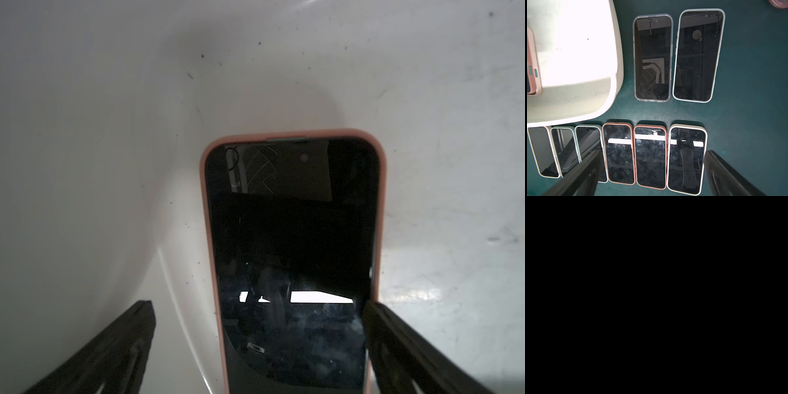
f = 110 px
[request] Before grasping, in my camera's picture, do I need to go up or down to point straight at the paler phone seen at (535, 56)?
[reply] up
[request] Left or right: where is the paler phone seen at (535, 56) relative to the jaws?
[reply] left
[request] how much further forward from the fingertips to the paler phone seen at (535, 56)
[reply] 208 mm
